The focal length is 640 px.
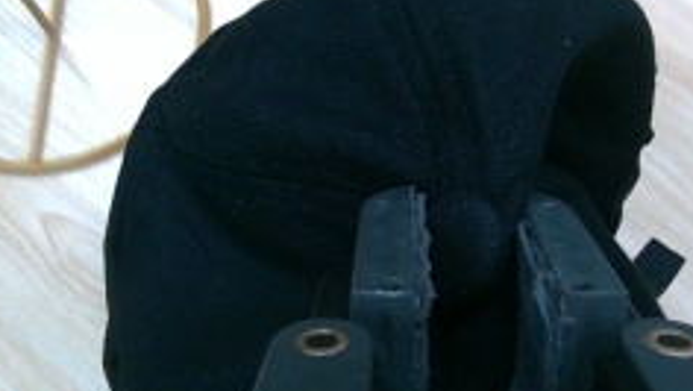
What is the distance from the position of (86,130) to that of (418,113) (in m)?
0.25

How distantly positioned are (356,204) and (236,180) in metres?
0.03

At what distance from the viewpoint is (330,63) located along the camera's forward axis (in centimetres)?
13.1

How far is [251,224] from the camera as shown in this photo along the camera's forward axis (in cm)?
13.5

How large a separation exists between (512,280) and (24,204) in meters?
0.28

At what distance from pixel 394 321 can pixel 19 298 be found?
26.9 cm

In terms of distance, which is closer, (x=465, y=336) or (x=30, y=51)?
(x=465, y=336)

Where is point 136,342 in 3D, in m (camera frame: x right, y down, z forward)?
(-0.045, 0.032, 0.143)

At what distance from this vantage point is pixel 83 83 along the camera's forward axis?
13.21 inches

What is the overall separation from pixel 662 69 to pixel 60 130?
313mm

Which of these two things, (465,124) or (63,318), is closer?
(465,124)

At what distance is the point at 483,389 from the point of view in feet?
0.33

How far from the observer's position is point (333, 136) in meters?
0.12

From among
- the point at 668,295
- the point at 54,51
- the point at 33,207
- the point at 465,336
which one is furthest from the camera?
the point at 54,51

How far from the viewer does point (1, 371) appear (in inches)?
11.35

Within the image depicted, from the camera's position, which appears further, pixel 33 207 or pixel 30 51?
pixel 30 51

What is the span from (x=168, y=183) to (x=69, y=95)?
21.4 cm

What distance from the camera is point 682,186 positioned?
306mm

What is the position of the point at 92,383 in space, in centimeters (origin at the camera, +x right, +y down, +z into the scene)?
(-10.9, 8.1, 28.4)

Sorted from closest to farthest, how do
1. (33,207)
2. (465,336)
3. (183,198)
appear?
(465,336)
(183,198)
(33,207)

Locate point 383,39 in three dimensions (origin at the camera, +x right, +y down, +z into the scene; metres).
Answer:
(0.008, -0.031, 0.126)

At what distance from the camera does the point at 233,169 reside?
136 millimetres

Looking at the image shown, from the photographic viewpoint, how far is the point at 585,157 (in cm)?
16.7
